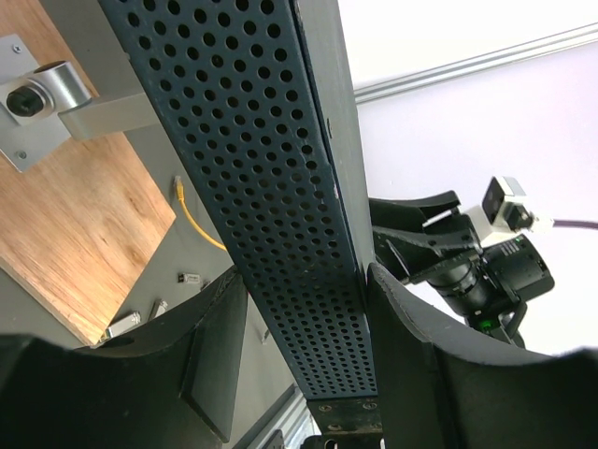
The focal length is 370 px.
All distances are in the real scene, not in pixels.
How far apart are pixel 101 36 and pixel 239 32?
19.80 inches

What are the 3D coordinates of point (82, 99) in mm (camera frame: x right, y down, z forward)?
(-200, -114, 327)

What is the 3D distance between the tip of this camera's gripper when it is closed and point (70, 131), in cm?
30.7

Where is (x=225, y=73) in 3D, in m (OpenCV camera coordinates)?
(-0.019, -0.037, 0.088)

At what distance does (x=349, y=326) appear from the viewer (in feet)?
0.48

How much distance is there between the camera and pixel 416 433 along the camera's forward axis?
0.248 ft

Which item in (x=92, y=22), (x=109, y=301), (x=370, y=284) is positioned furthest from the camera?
(x=92, y=22)

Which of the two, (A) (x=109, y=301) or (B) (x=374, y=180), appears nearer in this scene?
(A) (x=109, y=301)

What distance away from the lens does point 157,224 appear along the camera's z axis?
0.50 meters

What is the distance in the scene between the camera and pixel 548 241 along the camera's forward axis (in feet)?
2.86

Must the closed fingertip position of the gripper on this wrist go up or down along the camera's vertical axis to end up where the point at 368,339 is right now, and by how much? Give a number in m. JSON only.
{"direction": "down", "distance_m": 0.029}

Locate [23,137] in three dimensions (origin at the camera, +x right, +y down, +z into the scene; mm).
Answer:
(-260, -82, 335)

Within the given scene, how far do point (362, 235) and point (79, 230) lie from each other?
0.34 m

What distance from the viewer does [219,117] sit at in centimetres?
9.6

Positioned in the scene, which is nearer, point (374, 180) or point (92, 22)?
point (92, 22)

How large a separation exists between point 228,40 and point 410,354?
81mm

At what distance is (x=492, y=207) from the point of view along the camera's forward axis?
15.41 inches

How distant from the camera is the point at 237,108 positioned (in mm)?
93

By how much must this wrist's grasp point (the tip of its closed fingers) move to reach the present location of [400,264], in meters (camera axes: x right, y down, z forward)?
(0.103, 0.023, 0.245)

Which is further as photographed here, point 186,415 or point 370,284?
point 370,284

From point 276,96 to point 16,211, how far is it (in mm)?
339

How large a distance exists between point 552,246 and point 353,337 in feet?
3.02

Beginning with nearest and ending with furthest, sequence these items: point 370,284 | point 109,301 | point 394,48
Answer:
point 370,284 → point 109,301 → point 394,48

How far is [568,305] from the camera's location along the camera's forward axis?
2.844 feet

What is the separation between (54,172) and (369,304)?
1.206ft

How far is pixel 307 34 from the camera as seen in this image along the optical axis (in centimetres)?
8.7

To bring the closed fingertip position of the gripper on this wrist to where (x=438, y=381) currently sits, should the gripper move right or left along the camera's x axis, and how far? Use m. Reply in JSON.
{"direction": "right", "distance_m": 0.021}
